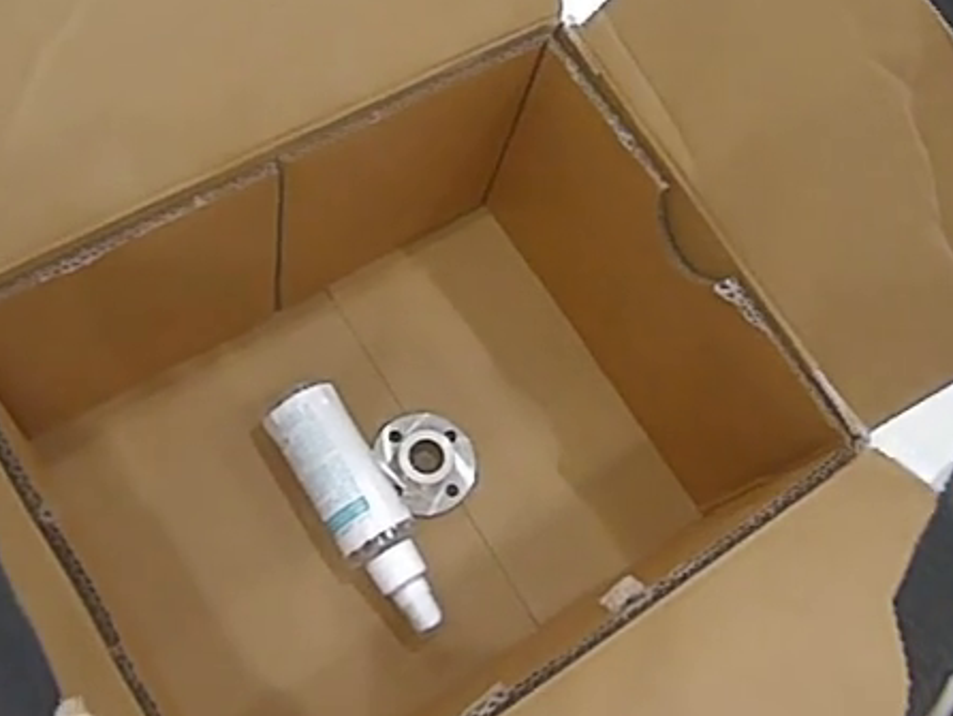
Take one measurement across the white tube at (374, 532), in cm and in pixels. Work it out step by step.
Actual size ≈ 13.5 cm
Edge pixels: (291, 393), (433, 630)
Apparent size = √((433 − 291)² + (630 − 393)²) = 276 px
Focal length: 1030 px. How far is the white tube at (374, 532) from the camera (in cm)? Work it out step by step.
Depth = focal length × actual size / apparent size = 1030 × 13.5 / 276 = 50.4 cm
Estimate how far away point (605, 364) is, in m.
0.581
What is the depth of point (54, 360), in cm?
45.8
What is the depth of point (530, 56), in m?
0.481
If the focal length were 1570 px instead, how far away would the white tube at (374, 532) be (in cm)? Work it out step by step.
Depth = focal length × actual size / apparent size = 1570 × 13.5 / 276 = 76.8 cm
